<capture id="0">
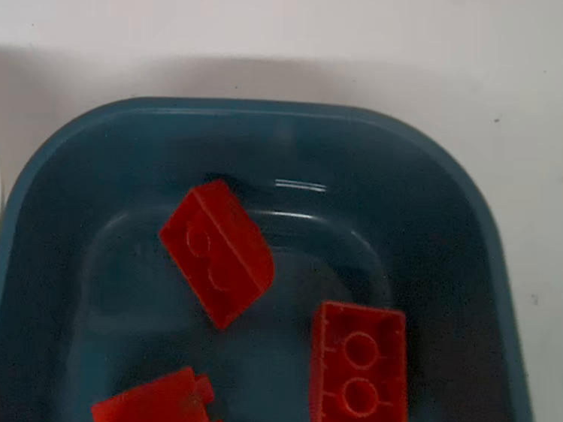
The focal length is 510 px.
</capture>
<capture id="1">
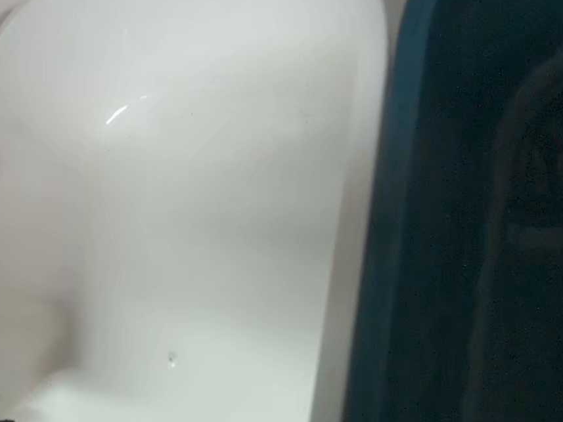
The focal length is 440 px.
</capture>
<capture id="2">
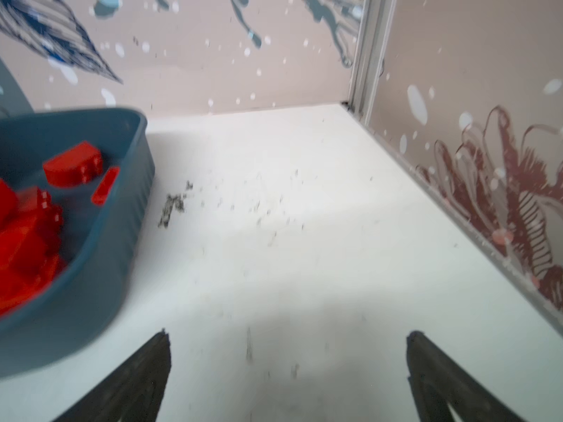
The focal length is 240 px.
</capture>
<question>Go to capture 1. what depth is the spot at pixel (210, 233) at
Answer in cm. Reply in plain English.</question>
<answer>Looks like 17.1 centimeters.</answer>
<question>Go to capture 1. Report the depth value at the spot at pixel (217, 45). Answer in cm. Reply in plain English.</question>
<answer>That's 16.5 centimeters.</answer>
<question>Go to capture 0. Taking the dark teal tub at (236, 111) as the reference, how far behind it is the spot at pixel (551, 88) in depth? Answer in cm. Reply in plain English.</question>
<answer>About 11.1 centimeters further away.</answer>
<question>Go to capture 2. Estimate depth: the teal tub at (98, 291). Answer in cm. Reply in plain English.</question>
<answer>15.2 centimeters, roughly.</answer>
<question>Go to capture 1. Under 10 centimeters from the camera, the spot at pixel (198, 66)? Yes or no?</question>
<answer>no</answer>
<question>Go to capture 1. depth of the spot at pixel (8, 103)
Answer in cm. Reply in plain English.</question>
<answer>About 18.2 centimeters from the camera.</answer>
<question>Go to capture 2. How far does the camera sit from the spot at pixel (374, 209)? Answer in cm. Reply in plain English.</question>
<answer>Estimated at 25.3 centimeters.</answer>
